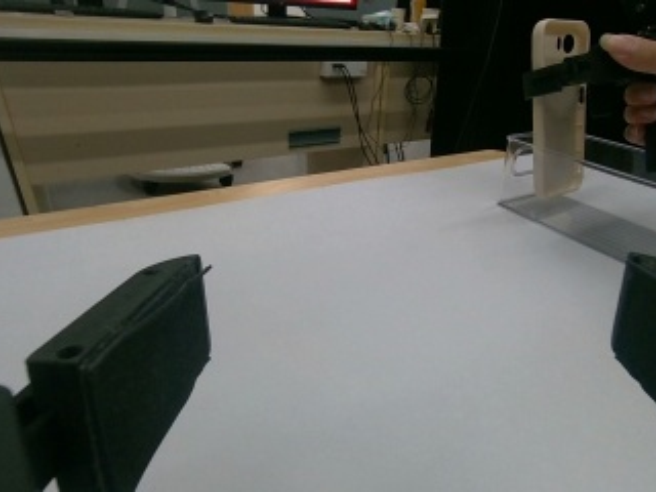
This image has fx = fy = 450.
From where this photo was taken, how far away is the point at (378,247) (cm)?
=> 37.3 cm
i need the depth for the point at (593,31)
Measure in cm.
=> 121.8 cm
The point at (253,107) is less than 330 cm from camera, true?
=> Yes
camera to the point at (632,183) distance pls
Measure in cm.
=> 40.7 cm
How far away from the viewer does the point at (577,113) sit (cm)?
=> 42.5 cm
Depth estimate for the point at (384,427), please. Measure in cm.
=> 20.8 cm
